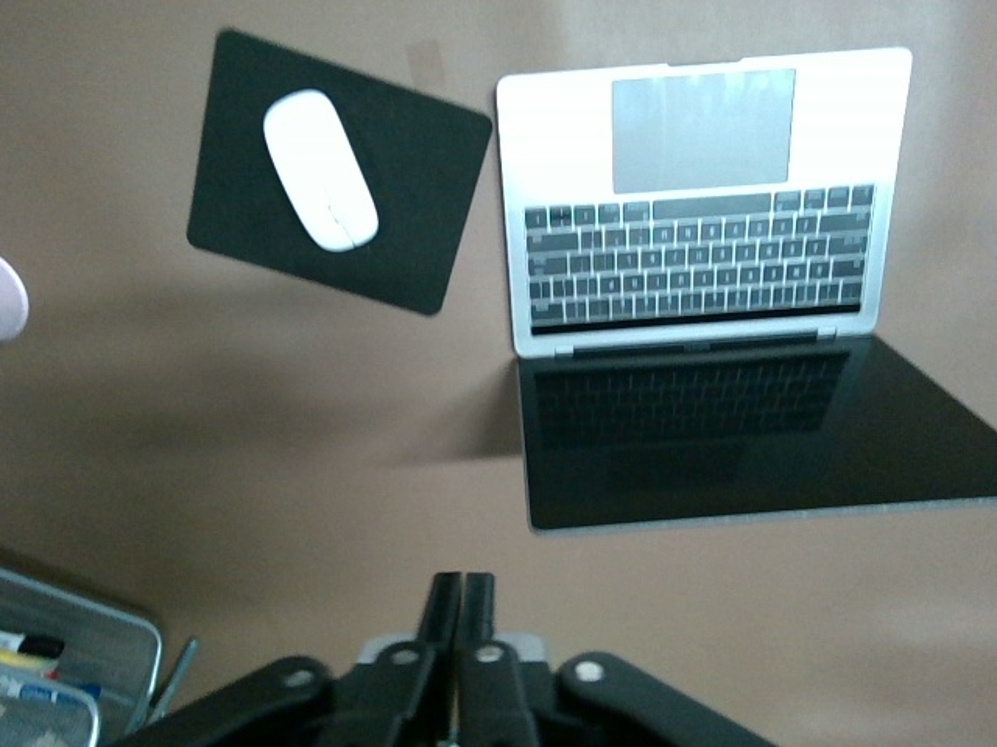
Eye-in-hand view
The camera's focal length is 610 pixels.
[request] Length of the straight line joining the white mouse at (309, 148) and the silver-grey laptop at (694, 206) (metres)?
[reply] 0.290 metres
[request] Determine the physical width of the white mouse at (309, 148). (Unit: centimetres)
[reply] 5.6 centimetres
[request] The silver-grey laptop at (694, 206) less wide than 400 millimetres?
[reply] yes
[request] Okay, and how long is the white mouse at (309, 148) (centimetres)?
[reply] 11.3 centimetres
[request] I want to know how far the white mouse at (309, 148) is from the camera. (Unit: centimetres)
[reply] 43.2 centimetres
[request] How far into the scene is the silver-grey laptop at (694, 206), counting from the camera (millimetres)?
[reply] 464 millimetres
